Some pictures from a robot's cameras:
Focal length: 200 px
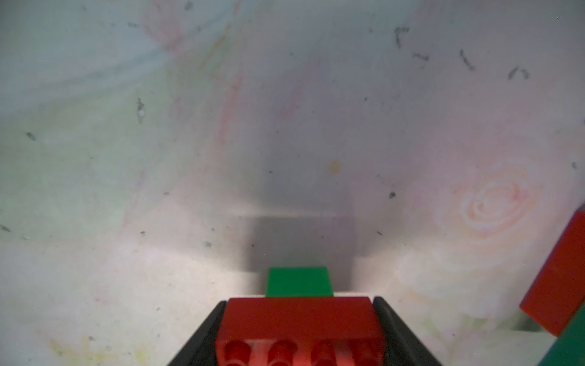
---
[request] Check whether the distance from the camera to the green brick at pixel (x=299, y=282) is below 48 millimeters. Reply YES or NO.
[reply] NO
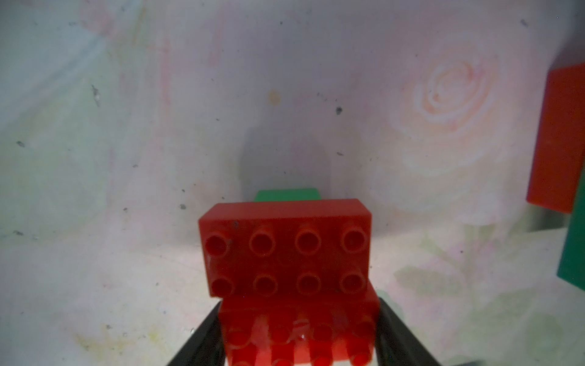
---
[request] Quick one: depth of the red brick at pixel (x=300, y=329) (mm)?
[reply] 78
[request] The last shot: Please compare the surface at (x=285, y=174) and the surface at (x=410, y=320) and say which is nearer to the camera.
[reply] surface at (x=285, y=174)
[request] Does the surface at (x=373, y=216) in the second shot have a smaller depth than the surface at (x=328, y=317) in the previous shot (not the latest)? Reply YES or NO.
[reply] NO
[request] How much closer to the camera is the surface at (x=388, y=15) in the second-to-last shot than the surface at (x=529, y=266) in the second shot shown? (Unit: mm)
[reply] 48
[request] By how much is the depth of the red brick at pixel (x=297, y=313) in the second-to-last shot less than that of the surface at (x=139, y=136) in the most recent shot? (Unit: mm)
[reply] 24
